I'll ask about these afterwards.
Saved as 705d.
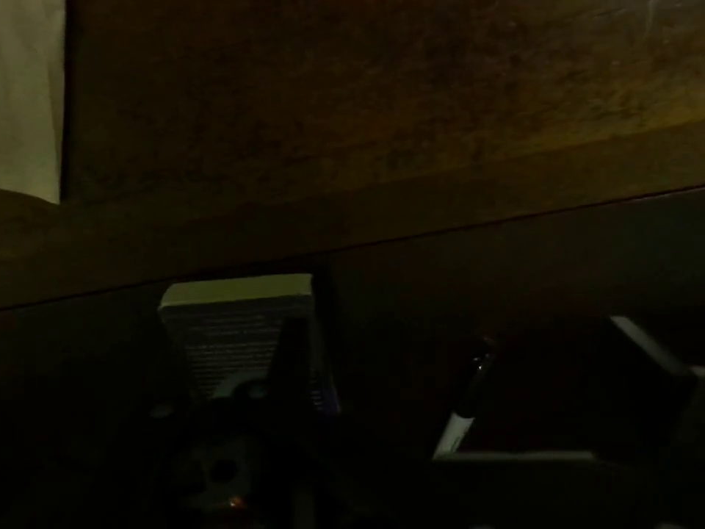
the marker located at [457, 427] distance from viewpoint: 40.8 cm.
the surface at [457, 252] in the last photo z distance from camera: 34.8 cm.
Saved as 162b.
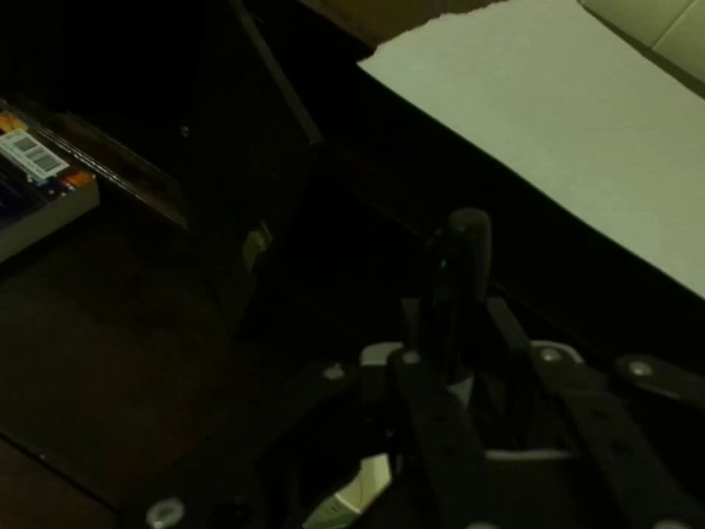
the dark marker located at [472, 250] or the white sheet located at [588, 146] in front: The dark marker.
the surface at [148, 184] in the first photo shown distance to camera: 35.6 cm.
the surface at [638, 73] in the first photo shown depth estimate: 28.7 cm.
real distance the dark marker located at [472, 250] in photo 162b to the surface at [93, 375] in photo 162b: 34.0 cm.
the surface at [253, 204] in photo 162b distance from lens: 35.5 cm.
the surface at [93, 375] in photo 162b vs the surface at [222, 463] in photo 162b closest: The surface at [222, 463] in photo 162b.
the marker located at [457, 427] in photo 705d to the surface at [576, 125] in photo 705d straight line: 23.2 cm.
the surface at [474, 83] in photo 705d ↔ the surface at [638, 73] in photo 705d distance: 8.6 cm.
